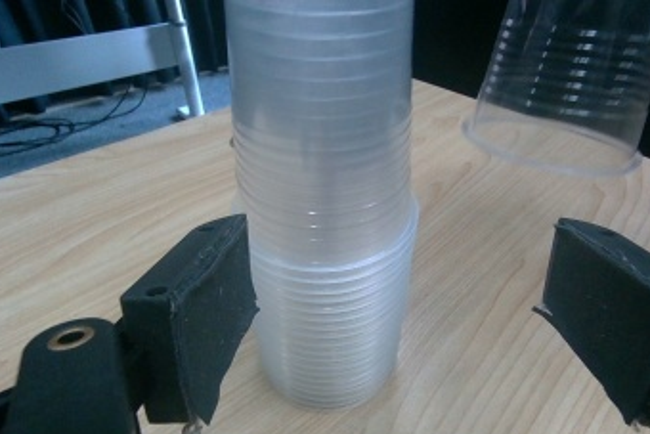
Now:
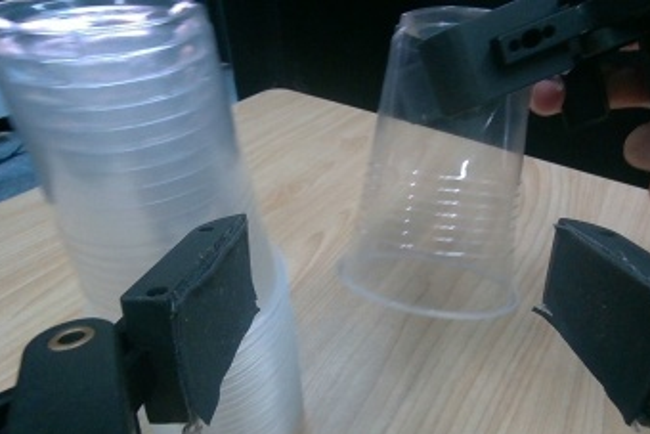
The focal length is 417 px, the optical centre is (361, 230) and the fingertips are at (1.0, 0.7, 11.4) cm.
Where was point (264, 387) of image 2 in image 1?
[364, 336]
